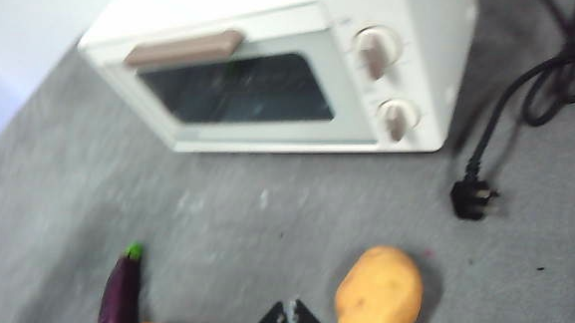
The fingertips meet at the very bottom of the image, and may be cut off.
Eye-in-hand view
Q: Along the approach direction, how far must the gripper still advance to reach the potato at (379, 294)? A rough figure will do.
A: ~19 centimeters
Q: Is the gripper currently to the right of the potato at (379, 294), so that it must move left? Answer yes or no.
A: no
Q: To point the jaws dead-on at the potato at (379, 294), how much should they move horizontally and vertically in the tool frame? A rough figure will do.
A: 7 centimeters right / 11 centimeters down
